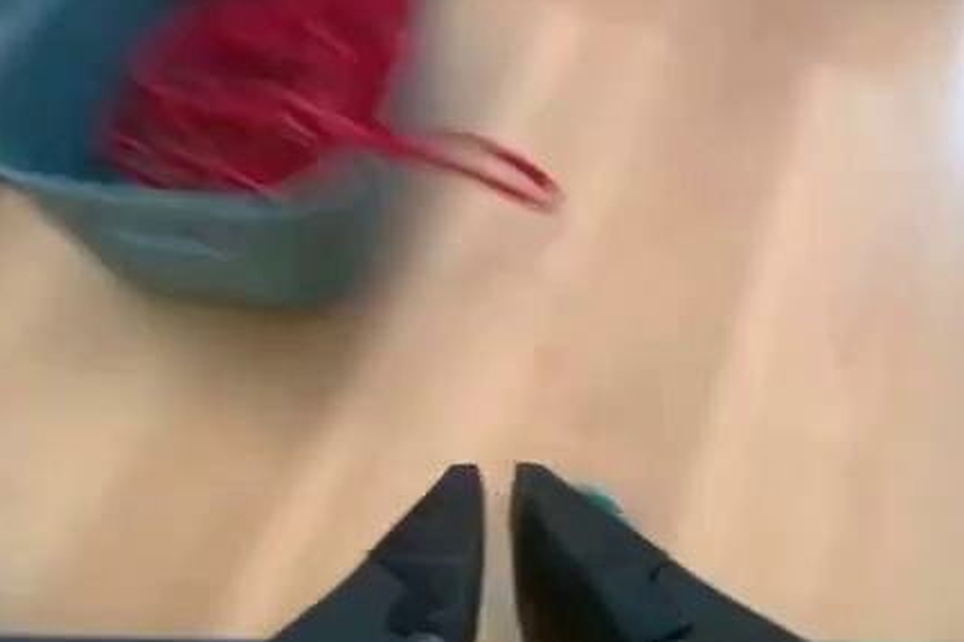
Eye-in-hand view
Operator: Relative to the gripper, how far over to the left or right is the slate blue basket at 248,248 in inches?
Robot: left: 2.1 inches
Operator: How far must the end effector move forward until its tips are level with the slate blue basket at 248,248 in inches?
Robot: 3.1 inches
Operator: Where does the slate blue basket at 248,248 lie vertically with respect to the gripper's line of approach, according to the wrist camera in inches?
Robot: up: 0.9 inches
